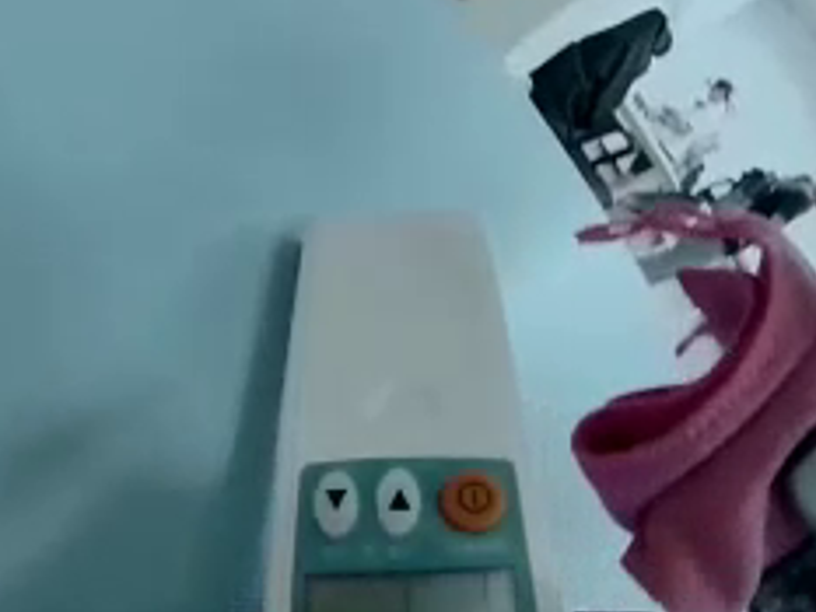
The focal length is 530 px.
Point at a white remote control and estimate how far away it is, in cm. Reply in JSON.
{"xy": [408, 533], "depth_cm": 9.0}
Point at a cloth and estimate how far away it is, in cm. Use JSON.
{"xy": [793, 400], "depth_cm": 10.4}
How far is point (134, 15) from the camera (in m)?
0.147
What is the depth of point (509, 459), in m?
0.097
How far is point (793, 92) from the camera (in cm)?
318.0
